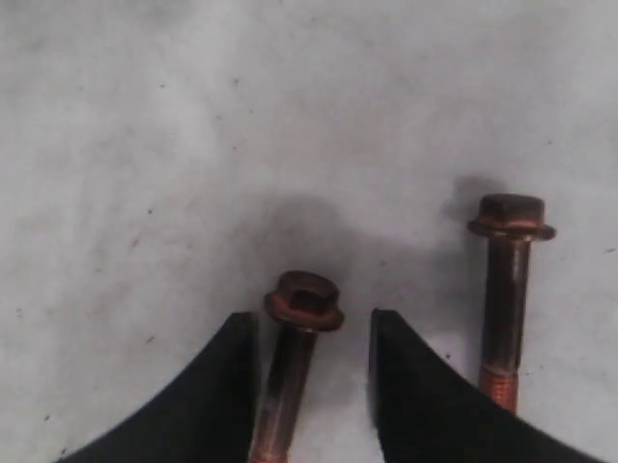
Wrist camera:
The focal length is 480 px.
distance from camera to point (233,170) ... 13 cm
distance camera to point (72,386) ... 13 cm
estimated depth of the bolt @ (288,385) ... 12 cm
the bolt @ (288,385) to point (189,262) straight line ... 4 cm
